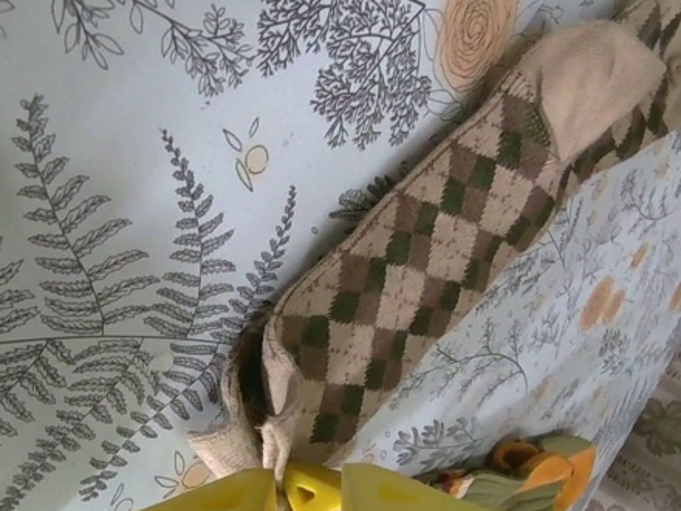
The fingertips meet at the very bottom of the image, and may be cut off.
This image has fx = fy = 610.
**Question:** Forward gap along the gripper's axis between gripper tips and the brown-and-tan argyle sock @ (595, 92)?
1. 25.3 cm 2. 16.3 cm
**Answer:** 2

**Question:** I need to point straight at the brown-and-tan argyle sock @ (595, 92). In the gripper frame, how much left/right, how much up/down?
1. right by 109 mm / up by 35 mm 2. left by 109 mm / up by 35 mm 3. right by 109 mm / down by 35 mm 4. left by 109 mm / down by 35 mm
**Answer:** 1

